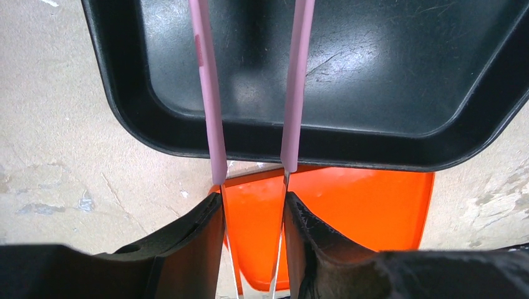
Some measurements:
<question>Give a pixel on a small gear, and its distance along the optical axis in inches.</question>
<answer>No small gear in view.</answer>
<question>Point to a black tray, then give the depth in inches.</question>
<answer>(374, 93), 6.9 inches</answer>
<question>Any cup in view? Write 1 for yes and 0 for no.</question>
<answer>0</answer>
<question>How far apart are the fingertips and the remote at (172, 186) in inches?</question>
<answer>No remote in this image.</answer>
